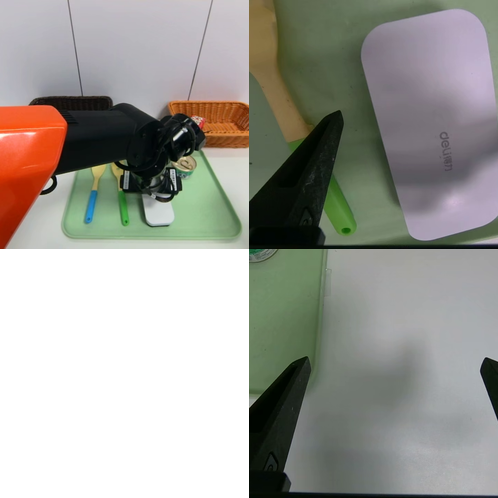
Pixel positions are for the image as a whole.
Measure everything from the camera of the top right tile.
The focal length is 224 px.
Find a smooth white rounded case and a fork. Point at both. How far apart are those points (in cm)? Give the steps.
Smooth white rounded case: at (432, 121), depth ≈ 11.3 cm
Fork: at (273, 97), depth ≈ 11.6 cm
Gap in the image plane ≈ 8.4 cm
Depth gap = 11.6 − 11.3 = 0.3 cm
Straight-line distance = √(gap in the image plane² + depth gap²) = √(8.4² + 0.3²) = 8.4 cm
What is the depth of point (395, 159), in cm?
11.7
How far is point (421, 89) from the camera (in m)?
0.109
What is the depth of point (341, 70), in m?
0.128
